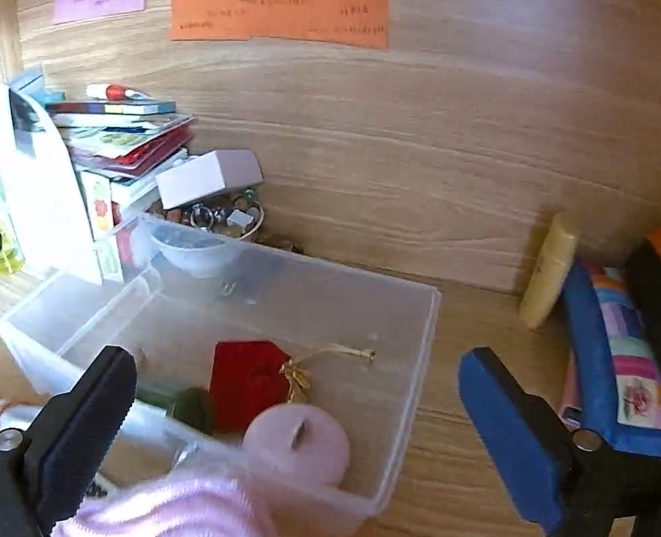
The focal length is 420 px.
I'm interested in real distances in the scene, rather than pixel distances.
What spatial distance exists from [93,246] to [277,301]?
0.505 feet

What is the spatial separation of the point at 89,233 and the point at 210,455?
0.857ft

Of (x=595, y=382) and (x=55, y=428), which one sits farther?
(x=595, y=382)

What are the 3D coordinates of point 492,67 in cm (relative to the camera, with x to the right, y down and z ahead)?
(13.4, -15.8, 28.8)

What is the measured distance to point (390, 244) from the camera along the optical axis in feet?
1.33

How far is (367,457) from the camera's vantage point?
252 mm

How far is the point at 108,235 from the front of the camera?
0.30 meters

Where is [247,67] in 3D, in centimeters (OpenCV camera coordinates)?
(-7.4, -18.3, 34.3)

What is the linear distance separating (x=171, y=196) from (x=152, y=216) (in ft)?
0.10

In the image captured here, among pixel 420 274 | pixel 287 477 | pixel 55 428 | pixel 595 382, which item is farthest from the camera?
pixel 420 274

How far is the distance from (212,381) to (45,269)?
256 millimetres

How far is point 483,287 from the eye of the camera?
40.2 cm

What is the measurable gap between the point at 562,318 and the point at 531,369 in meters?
0.09

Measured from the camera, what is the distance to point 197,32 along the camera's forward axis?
33.1cm

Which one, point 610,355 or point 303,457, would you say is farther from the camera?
point 610,355

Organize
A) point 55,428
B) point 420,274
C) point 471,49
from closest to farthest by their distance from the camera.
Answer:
1. point 55,428
2. point 471,49
3. point 420,274

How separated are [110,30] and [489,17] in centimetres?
37.4

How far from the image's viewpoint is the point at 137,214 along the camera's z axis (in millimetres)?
327

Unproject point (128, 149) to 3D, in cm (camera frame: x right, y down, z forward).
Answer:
(-16.3, -9.5, 29.8)

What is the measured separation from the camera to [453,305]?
0.38 m

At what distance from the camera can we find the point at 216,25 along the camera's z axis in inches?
12.75

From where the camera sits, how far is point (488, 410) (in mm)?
92

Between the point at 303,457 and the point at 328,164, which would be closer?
the point at 303,457
